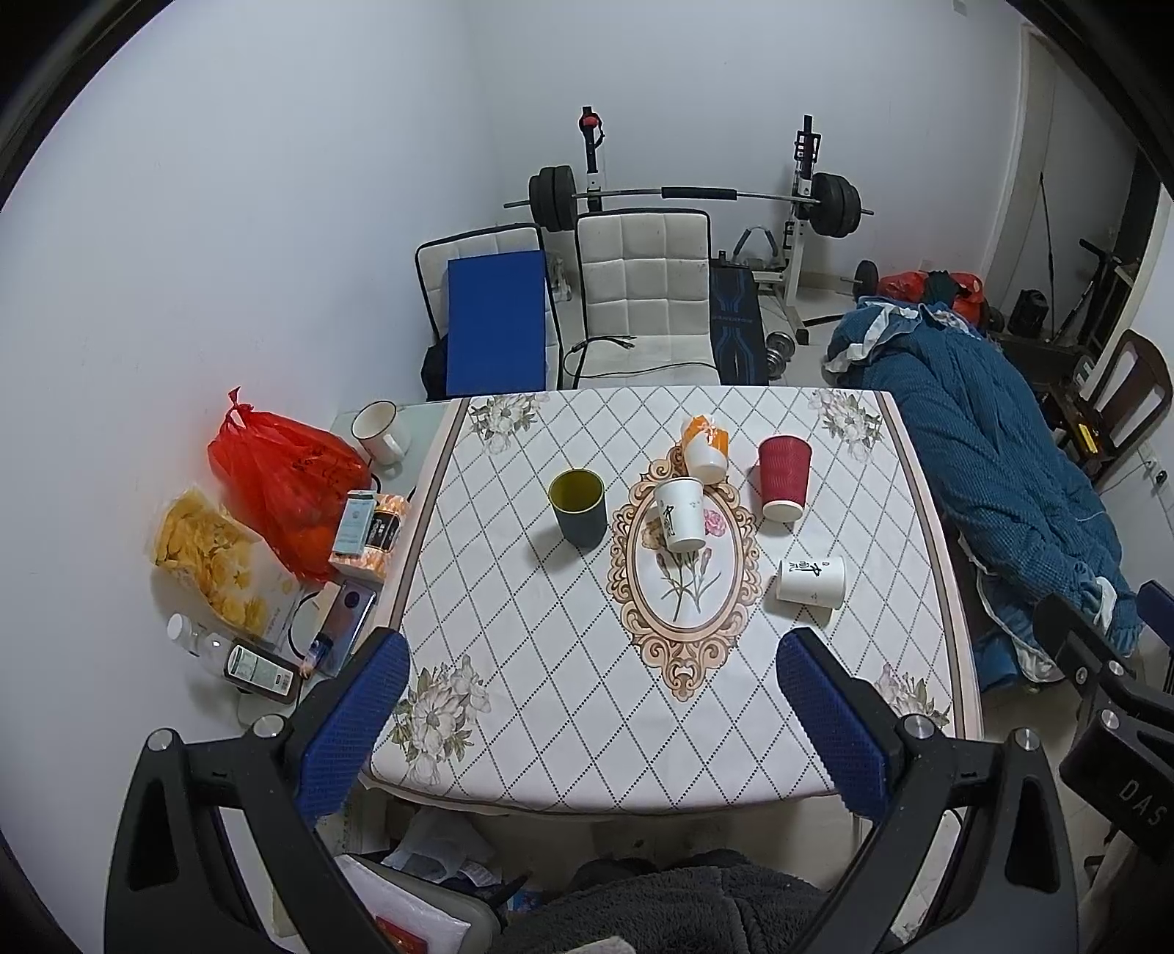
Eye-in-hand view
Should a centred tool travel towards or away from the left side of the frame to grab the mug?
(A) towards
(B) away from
(A)
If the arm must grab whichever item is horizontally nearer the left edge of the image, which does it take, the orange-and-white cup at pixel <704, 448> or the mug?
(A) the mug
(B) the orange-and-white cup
(A)
